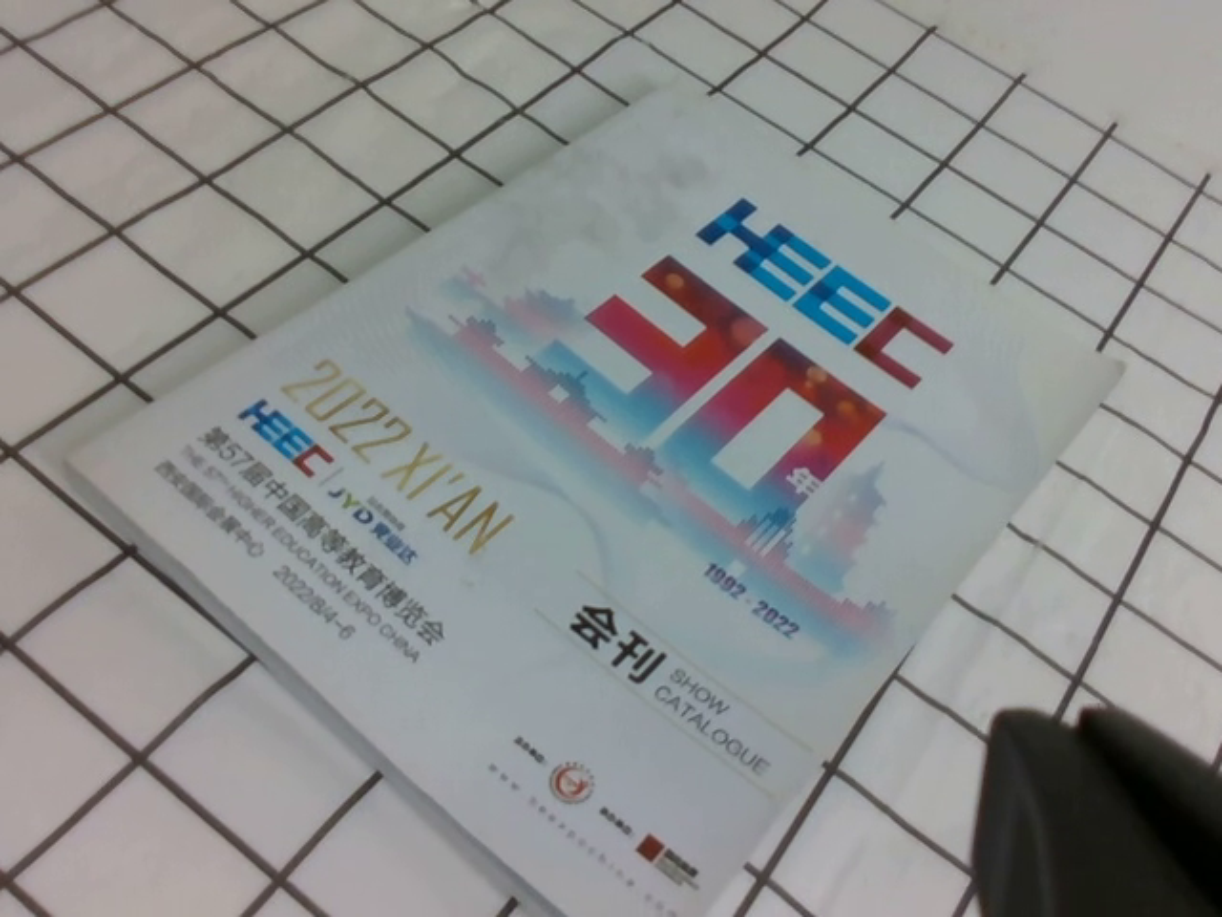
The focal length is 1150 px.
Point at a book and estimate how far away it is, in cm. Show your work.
Pixel: (587, 507)
Edges: (368, 271), (883, 683)
Apparent size = sqrt((883 - 368)**2 + (683 - 271)**2) = 660 px
True size ~ 21.0 cm
Depth = focal length * true size / apparent size = 1150 * 21.0 / 660 = 36.6 cm
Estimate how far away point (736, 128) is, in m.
0.47
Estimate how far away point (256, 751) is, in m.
0.30
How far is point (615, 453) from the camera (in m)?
0.36
